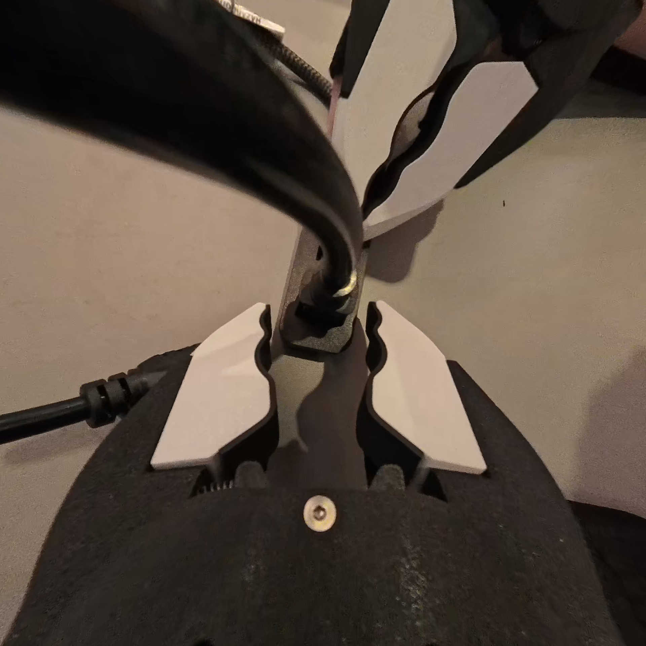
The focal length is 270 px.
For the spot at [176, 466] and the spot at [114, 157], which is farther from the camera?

spot at [114, 157]

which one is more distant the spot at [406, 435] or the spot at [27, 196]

spot at [27, 196]

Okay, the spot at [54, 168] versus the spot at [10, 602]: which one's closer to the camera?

spot at [10, 602]

